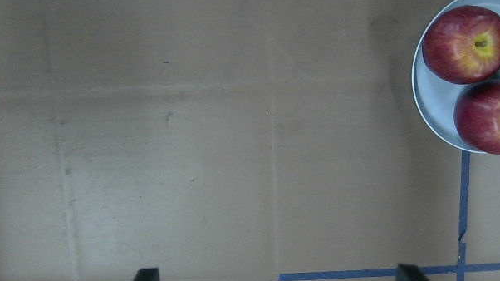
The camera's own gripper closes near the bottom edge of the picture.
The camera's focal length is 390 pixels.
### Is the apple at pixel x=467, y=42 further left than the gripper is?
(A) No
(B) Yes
A

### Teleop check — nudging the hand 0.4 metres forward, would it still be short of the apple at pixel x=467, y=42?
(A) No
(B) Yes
A

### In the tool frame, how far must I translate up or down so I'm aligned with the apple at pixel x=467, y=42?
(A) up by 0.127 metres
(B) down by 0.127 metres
A

